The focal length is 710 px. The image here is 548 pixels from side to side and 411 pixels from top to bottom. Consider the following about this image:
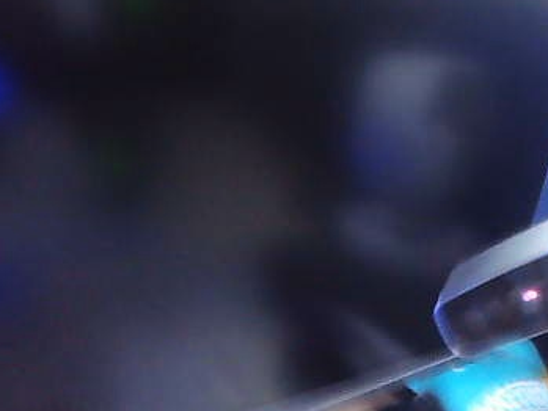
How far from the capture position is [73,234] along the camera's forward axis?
0.350 meters

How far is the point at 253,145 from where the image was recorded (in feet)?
1.242

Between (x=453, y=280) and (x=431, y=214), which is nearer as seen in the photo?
(x=453, y=280)

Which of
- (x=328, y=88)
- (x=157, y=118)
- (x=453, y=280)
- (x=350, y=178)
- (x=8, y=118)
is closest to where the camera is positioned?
(x=453, y=280)

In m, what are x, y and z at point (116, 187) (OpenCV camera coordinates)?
(-0.073, -0.009, 0.350)

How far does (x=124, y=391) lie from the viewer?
1.355 feet

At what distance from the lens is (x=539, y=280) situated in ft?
0.640

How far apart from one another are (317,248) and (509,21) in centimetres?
19.1

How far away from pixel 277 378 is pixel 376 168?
154mm

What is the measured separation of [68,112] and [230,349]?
7.27 inches

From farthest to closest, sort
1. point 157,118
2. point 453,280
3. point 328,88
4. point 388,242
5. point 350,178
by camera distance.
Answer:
1. point 388,242
2. point 350,178
3. point 328,88
4. point 157,118
5. point 453,280

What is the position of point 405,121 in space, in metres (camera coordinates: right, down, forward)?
(0.080, -0.052, 0.430)

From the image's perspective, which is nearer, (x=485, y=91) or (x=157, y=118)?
(x=157, y=118)

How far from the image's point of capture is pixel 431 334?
1.822ft

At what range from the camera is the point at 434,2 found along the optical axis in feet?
1.303

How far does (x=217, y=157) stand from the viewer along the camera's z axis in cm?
37.0

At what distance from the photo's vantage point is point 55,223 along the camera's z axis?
343mm

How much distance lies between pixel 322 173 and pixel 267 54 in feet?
0.282

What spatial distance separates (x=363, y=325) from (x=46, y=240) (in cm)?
23.8

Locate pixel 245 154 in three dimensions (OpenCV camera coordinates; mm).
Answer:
(-15, -27, 378)

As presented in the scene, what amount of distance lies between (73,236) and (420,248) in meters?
0.244

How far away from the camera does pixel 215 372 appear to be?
1.454ft

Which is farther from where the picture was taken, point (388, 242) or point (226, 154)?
point (388, 242)
